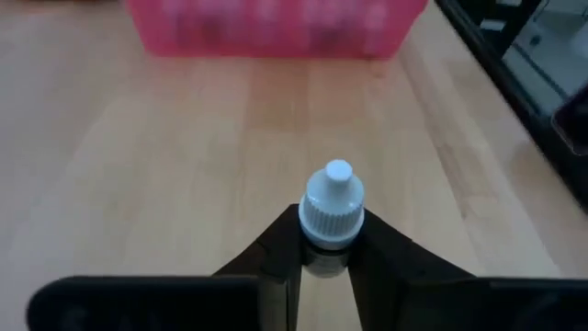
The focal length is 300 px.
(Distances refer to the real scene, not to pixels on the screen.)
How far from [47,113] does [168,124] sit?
0.254 ft

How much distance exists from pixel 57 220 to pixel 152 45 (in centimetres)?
15.4

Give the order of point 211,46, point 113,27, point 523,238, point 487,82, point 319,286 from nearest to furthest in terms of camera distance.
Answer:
1. point 319,286
2. point 523,238
3. point 211,46
4. point 113,27
5. point 487,82

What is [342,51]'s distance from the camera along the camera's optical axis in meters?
0.28

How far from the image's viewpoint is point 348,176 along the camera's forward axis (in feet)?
0.24

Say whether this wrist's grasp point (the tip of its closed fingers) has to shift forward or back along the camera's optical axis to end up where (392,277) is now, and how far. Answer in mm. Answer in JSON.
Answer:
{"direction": "back", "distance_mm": 50}

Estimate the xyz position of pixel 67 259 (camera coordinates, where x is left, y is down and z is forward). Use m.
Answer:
(0.106, 0.042, 0.136)

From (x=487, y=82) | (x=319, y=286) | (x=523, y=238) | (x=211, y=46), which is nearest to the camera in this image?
(x=319, y=286)

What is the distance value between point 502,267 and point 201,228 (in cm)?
16.4

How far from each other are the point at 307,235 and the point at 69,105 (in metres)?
0.21

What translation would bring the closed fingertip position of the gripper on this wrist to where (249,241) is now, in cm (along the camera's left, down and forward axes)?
(3.4, 1.8, 4.4)

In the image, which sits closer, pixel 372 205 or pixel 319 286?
pixel 319 286

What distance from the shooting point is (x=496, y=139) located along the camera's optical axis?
23.6cm

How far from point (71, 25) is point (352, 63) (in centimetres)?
25.8

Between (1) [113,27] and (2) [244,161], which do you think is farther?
(1) [113,27]

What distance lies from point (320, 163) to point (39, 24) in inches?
11.01

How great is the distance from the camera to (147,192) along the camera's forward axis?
0.16 m

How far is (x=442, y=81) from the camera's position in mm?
283

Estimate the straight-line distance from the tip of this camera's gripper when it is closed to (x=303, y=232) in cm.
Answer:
2.7

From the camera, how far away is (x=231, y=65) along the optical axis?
0.835 feet

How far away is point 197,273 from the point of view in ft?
0.46

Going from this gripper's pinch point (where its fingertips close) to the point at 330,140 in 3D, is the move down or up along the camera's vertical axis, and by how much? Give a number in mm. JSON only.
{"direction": "up", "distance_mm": 39}

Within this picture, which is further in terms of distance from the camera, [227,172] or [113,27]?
[113,27]

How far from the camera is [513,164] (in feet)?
0.72

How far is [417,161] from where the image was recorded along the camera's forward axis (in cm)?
20.7

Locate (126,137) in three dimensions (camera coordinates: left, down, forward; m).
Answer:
(0.109, -0.020, 0.188)

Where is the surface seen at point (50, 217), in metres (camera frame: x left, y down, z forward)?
(0.124, 0.025, 0.148)
